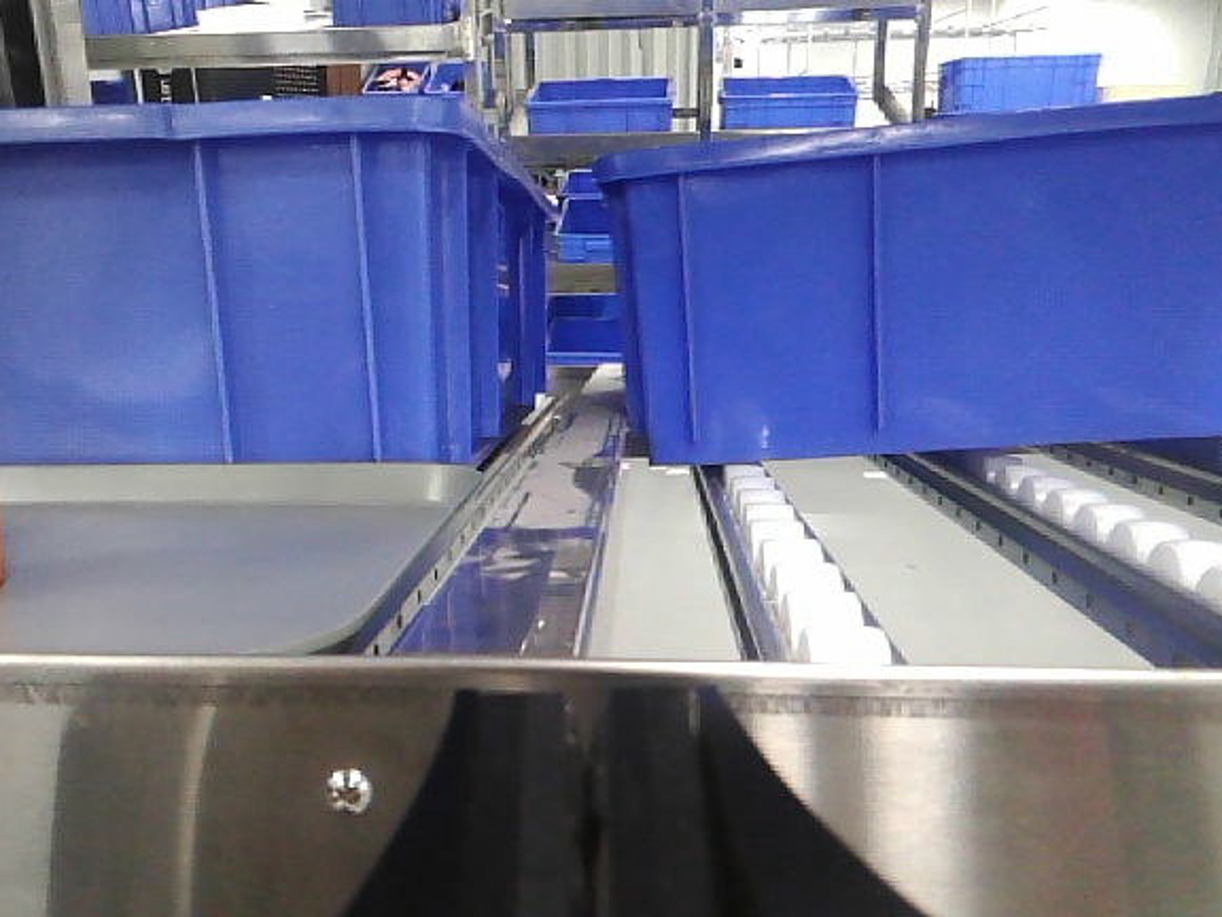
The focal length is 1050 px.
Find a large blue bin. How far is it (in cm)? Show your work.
Location: (300, 277)
Endpoints: (222, 105), (222, 459)
Apparent size = 459 − 105 = 354 px
Real size ≈ 14.9 cm
Depth = focal length × real size / apparent size = 1050 × 14.9 / 354 = 44.2 cm
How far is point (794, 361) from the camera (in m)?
0.564
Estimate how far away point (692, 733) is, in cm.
9.9
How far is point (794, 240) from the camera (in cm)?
55.0
